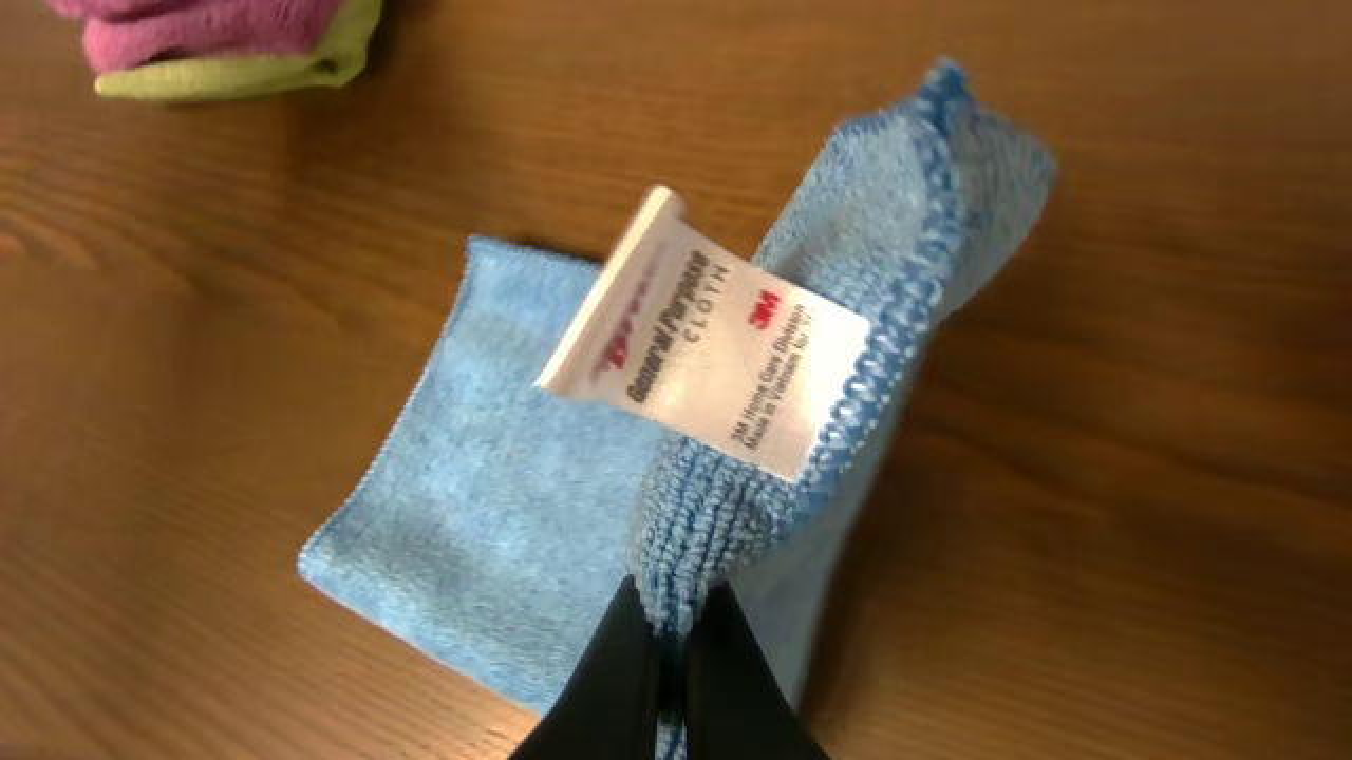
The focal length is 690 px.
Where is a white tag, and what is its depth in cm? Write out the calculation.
Location: (706, 347)
Edge pixels: (597, 283), (828, 419)
Apparent size = √((828 - 597)² + (419 - 283)²) = 268 px
Physical size ≈ 3.4 cm
Distance = focal length × physical size / apparent size = 690 × 3.4 / 268 = 8.8 cm
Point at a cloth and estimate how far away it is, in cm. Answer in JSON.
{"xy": [250, 74], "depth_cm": 33.0}
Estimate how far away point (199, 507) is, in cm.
27.6
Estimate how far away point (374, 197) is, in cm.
30.5
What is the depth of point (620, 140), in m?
0.28
